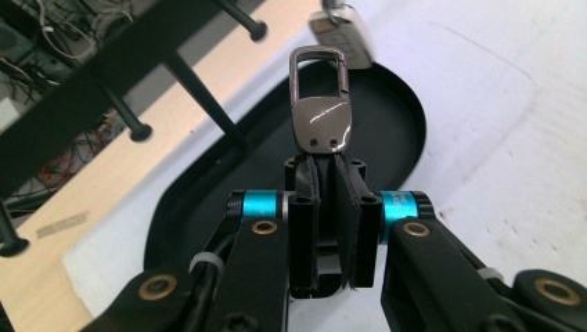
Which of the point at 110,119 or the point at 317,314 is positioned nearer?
the point at 317,314

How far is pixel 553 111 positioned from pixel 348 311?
26.5 cm

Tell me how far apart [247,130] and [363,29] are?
0.502 feet

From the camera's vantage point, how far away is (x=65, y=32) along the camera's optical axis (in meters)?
1.23

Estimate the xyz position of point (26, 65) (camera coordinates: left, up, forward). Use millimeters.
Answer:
(988, 373, 1105)

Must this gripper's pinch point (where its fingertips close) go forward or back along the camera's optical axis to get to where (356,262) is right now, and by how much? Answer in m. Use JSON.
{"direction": "back", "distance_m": 0.031}

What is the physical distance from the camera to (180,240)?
11.67 inches

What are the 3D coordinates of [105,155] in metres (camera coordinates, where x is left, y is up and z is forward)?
(0.230, 0.013, 0.365)

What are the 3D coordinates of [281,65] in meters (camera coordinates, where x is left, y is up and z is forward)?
(0.014, 0.116, 0.346)

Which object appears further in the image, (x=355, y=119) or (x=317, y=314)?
(x=355, y=119)

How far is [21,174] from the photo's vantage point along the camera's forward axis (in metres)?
0.14

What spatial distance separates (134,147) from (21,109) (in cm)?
109.8

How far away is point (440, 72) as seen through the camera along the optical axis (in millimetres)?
310

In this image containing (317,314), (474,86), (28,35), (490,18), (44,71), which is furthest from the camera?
(44,71)

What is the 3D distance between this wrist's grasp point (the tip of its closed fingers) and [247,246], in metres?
0.05

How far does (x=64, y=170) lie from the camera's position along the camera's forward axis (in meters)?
1.09

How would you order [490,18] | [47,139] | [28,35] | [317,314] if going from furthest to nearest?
[28,35]
[490,18]
[317,314]
[47,139]

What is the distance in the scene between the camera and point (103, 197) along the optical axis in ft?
1.14

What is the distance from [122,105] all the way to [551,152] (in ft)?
1.10

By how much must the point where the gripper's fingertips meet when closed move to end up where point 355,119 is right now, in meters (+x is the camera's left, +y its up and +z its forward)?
(-0.053, 0.055, 0.193)

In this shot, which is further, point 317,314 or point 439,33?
point 439,33

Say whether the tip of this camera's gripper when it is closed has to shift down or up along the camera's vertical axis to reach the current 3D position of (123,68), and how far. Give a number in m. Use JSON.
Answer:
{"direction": "up", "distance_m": 0.054}

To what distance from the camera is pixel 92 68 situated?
13.3 centimetres

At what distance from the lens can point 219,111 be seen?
0.761 feet

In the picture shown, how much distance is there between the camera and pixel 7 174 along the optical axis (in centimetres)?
13.5

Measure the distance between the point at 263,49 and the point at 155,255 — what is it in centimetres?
26.4

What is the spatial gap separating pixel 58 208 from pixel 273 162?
27.0 cm
